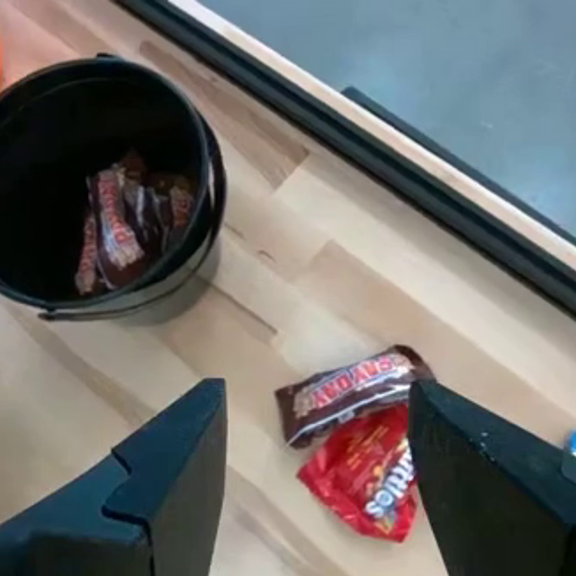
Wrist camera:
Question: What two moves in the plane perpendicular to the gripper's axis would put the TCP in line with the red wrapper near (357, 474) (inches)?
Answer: Right 1 inch, then down 6 inches

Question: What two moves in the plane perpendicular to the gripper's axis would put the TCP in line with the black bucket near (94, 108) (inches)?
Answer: Left 5 inches, then up 2 inches

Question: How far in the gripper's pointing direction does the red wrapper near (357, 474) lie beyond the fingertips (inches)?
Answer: Roughly 8 inches

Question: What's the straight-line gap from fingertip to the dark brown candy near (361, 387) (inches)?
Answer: Roughly 10 inches

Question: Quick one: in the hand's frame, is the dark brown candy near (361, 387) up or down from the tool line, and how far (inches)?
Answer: Down 4 inches

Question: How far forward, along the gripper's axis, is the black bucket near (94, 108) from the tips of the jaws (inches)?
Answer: Roughly 11 inches

